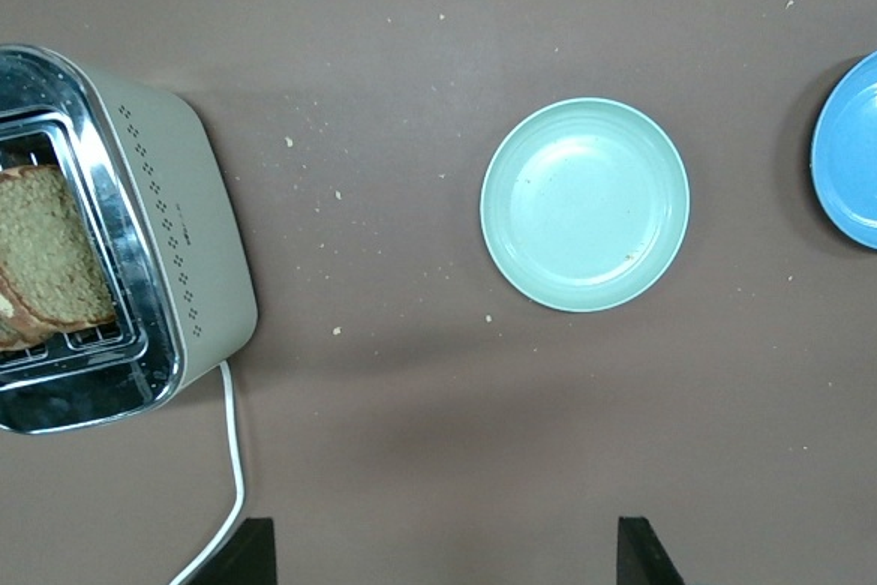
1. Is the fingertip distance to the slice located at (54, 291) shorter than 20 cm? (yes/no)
No
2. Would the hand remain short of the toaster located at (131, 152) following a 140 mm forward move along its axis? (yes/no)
Yes
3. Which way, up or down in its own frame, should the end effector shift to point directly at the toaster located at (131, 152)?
Shift up.
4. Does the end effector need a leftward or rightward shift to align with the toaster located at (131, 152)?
From what I can see, left.
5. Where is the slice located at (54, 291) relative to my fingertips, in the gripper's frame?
It's 26.2 cm to the left, 5.6 cm up and 20.5 cm forward in the gripper's frame.
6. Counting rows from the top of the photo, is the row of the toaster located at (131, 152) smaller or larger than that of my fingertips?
The row number is smaller for the toaster located at (131, 152).
